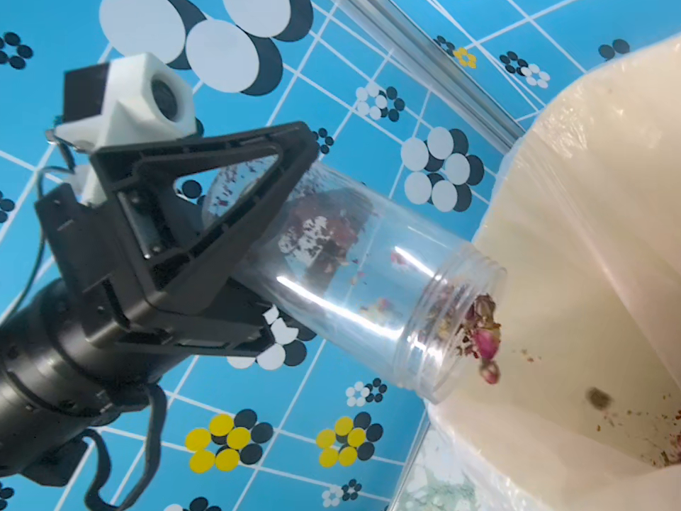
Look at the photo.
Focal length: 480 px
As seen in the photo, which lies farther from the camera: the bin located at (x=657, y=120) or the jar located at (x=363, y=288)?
The bin
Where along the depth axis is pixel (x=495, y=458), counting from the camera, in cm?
About 18.1 cm
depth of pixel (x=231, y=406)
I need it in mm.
About 685 mm
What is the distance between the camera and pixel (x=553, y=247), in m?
About 0.280 m
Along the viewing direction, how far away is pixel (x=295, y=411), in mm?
About 707 mm
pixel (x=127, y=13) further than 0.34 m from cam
Yes
